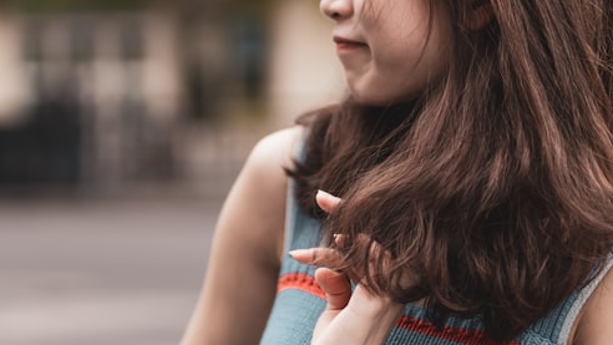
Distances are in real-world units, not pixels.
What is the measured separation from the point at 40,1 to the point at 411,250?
18.8m

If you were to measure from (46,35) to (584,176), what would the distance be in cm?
2541

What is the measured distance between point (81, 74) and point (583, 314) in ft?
82.7

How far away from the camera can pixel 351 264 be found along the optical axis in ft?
4.84

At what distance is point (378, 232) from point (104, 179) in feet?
51.9

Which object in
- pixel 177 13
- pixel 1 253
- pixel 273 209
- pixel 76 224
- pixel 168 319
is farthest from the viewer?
pixel 177 13

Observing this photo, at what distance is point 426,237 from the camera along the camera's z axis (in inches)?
58.4

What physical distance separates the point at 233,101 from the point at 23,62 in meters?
4.00

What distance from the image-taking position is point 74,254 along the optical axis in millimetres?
11622

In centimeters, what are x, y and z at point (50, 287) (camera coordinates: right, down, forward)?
(-175, 78, 992)

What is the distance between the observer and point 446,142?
1544mm

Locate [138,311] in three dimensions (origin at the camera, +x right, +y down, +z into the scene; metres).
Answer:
(-1.01, 0.84, 8.80)

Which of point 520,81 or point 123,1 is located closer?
point 520,81

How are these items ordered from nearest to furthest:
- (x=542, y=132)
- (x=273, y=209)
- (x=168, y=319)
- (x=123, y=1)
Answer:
1. (x=542, y=132)
2. (x=273, y=209)
3. (x=168, y=319)
4. (x=123, y=1)

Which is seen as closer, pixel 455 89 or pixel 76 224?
pixel 455 89

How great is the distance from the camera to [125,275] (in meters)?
10.3

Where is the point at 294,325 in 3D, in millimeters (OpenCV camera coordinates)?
(-13, 172, 1640)

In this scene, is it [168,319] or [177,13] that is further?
[177,13]

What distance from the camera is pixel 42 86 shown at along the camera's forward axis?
2612 cm

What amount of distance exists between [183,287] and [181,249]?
6.74 ft

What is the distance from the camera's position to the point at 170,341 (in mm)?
7791

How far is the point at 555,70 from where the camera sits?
5.10 ft

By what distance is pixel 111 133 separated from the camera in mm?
17152
